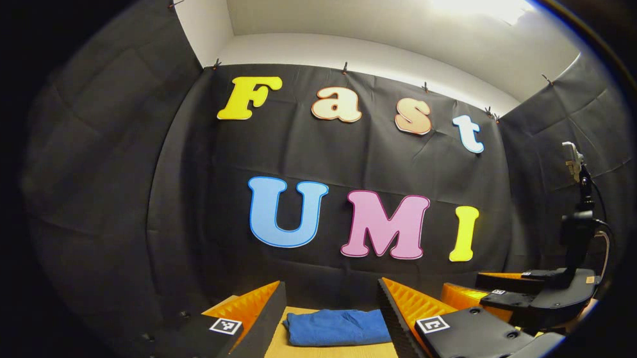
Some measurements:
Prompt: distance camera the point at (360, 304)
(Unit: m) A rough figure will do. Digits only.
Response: 0.68

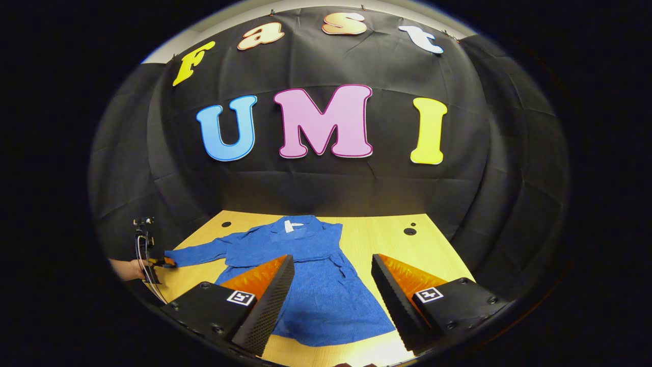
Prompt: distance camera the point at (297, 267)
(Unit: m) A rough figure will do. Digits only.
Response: 0.44

